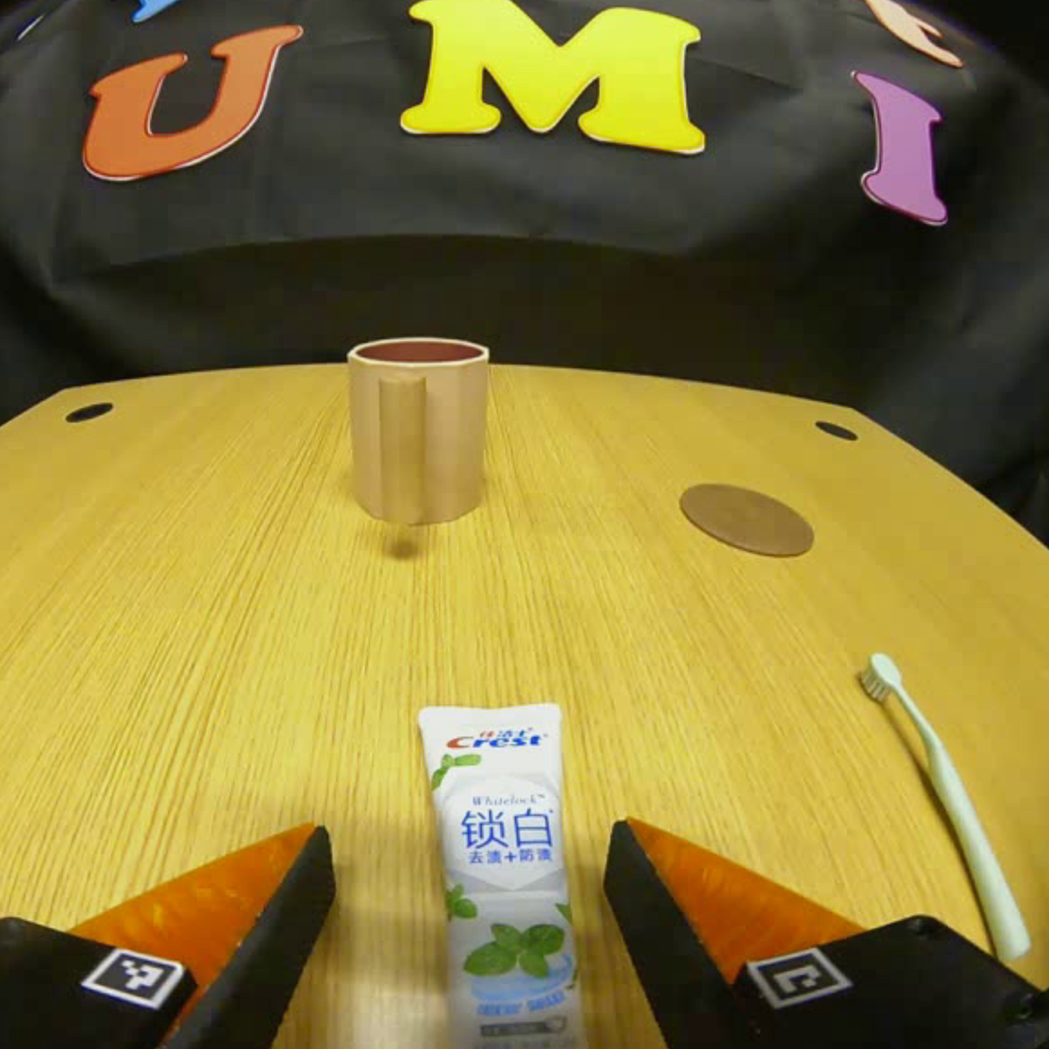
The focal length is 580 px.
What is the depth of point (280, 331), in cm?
59.3
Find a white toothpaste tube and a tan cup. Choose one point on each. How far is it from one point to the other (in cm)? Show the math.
White toothpaste tube: pixel (506, 903), depth ≈ 13.9 cm
Tan cup: pixel (419, 428), depth ≈ 25.5 cm
Difference across the image ≈ 18.8 cm
Depth difference = 25.5 − 13.9 = 11.6 cm
Total distance = √(difference across the image² + depth difference²) = √(18.8² + 11.6²) = 22.1 cm
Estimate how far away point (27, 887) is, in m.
0.125
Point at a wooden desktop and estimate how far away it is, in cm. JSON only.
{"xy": [87, 665], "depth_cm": 21.0}
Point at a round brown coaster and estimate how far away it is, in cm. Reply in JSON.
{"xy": [748, 519], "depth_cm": 33.9}
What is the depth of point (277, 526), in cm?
30.7
